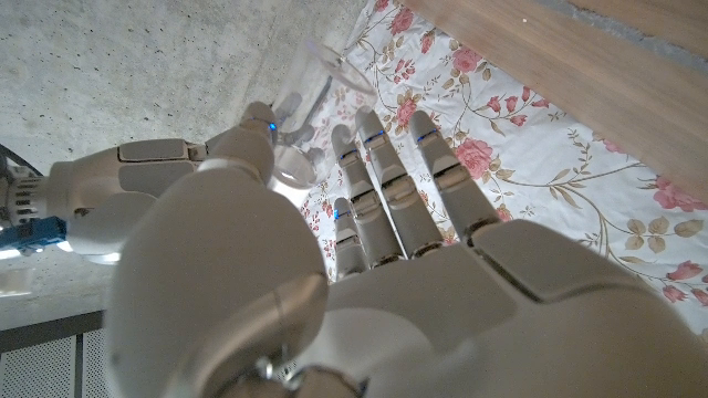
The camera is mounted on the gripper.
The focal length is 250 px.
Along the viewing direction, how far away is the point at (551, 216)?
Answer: 0.409 m.
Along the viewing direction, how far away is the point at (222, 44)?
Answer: 0.636 m.
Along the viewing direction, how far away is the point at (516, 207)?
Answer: 0.444 m.
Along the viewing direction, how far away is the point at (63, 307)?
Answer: 0.962 m.
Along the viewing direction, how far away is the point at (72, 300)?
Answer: 0.957 m.
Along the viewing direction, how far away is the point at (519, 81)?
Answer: 0.426 m.
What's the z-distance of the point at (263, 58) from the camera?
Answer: The point at (263, 58) sits about 0.709 m away.
